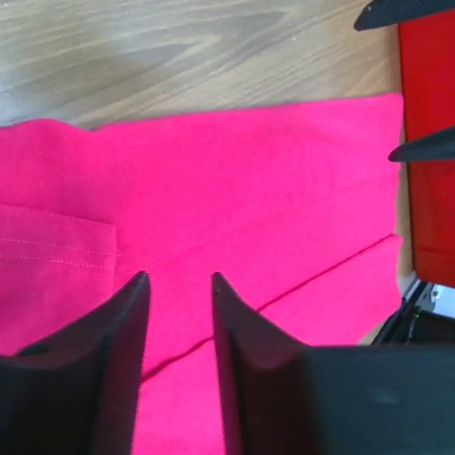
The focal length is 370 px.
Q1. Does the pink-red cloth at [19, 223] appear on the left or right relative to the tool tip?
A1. left

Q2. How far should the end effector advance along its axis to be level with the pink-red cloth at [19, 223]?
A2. 2.9 cm

